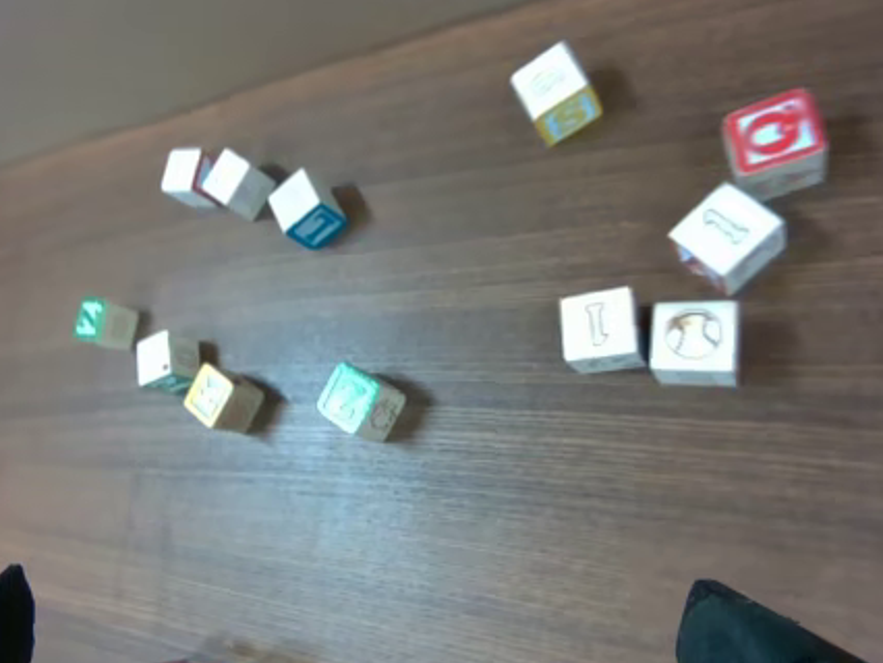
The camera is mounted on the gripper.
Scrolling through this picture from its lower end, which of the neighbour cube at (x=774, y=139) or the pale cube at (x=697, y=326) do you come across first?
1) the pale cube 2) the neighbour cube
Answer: 1
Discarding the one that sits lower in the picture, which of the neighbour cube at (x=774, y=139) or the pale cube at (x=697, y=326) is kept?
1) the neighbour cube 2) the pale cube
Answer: 1
